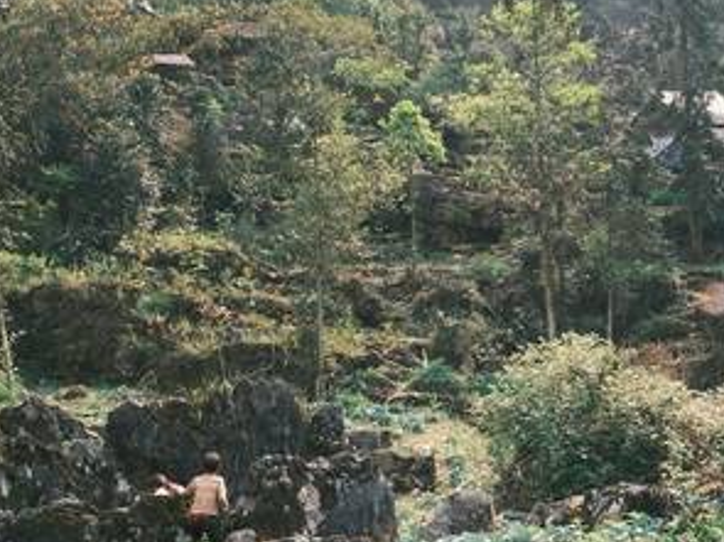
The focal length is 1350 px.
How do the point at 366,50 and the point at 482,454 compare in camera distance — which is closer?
the point at 482,454

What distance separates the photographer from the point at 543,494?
14021 millimetres

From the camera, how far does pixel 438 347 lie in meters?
27.3

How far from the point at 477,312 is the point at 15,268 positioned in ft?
30.3

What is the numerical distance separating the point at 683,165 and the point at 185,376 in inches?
641

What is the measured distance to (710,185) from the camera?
3501 centimetres

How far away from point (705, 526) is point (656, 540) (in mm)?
456

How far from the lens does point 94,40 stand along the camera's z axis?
34.9 m

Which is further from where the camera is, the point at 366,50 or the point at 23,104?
the point at 366,50

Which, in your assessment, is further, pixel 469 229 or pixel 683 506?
pixel 469 229

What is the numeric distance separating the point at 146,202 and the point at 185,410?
1823cm

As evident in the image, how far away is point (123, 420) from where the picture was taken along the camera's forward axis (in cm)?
1388

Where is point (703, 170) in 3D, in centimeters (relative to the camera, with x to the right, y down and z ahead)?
(902, -269, 3495)

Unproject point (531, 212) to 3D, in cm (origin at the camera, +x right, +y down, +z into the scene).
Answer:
(397, -139, 3156)

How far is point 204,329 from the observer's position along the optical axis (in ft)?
86.8

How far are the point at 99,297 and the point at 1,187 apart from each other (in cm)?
272

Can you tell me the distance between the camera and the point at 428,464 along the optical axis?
15163mm

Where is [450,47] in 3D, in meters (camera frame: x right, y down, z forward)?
(3.29, -8.26, 50.08)

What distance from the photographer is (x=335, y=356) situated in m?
26.0

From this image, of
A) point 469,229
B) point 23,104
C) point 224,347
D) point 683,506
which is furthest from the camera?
point 469,229

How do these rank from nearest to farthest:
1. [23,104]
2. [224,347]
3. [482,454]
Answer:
[482,454] < [224,347] < [23,104]

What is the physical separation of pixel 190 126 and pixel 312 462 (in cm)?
2643

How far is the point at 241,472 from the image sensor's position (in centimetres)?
1402
